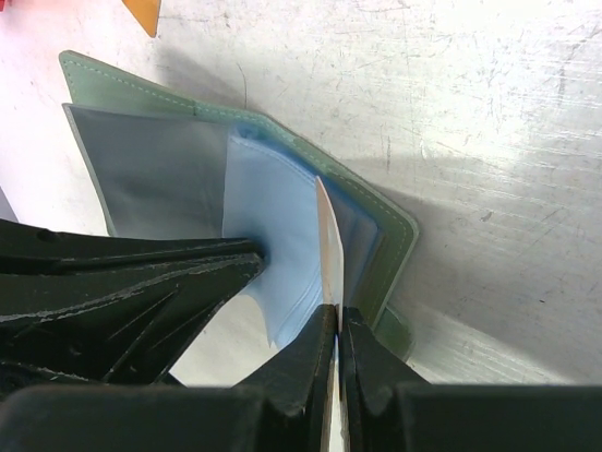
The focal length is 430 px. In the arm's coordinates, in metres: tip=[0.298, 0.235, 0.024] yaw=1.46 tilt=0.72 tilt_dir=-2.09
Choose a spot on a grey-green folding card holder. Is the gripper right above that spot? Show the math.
Grey-green folding card holder: pixel (100, 86)
Where the gripper would land: (375, 284)
Gap right in the picture ~ -0.114 m
Gap up in the picture ~ 0.062 m
Picture right, in the arm's axes = (cos(yaw), sin(yaw)) = (cos(1.46), sin(1.46)) = (0.111, 0.994)
Picture up, in the arm's axes = (-sin(yaw), cos(yaw)) = (-0.994, 0.111)
Move = gap right * picture right + gap up * picture up = -0.114 * (0.111, 0.994) + 0.062 * (-0.994, 0.111) = (-0.074, -0.106) m
New position = tip + move = (0.298, 0.235) + (-0.074, -0.106) = (0.224, 0.129) m
Length of the move = sqrt((-0.074)**2 + (-0.106)**2) = 0.129 m
Lined up (within 0.02 m)? 0.129 >= 0.02, so no
